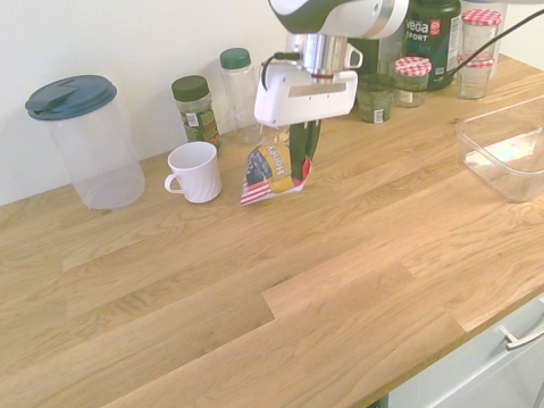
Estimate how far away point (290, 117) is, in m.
0.63
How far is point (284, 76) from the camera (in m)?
0.60
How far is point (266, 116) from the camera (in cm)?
60.2
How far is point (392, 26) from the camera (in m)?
0.56
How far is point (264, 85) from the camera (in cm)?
59.2
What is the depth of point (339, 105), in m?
0.72
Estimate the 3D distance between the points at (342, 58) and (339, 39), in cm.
11.4
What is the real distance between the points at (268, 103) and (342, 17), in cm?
16.0
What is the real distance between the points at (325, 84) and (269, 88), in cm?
9.3
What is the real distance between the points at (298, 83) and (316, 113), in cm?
6.8
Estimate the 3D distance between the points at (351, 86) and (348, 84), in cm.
1.0
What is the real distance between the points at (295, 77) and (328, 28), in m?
0.13
